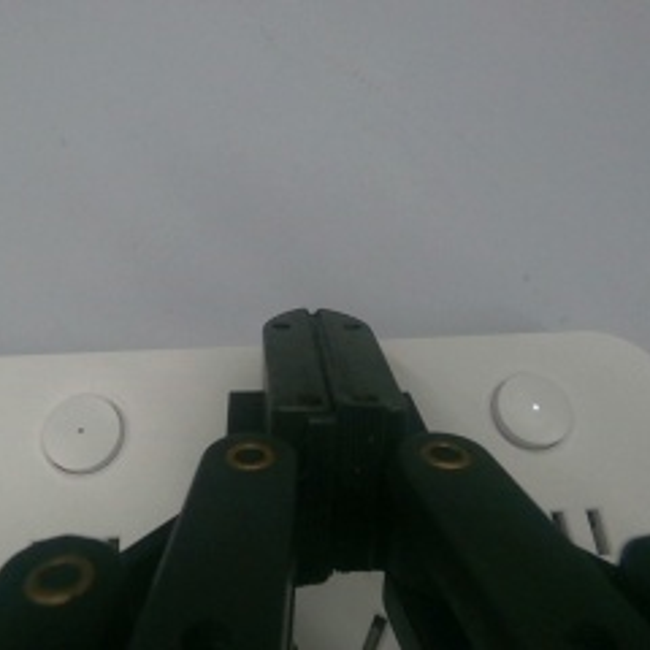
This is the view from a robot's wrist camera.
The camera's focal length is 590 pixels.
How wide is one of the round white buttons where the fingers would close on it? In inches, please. ~0.5 inches
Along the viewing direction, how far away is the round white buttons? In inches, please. ~4.2 inches
